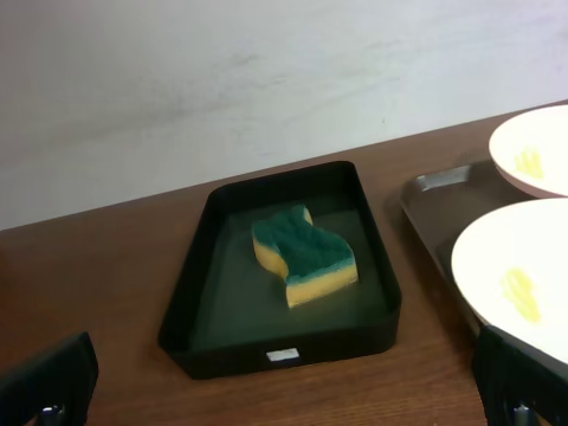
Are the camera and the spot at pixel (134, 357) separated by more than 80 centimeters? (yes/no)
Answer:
no
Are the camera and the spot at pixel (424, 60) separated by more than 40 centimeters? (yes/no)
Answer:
yes
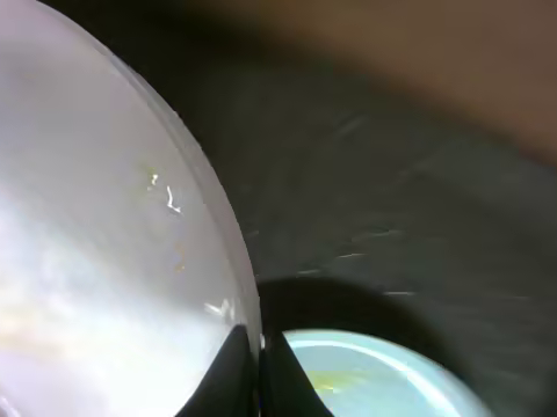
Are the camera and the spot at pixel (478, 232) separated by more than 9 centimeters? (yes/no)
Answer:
yes
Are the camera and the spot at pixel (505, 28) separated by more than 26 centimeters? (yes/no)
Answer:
no
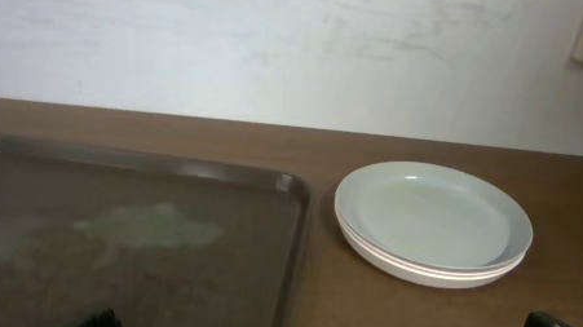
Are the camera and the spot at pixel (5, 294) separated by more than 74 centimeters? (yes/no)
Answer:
no
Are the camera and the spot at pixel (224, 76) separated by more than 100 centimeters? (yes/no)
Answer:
no
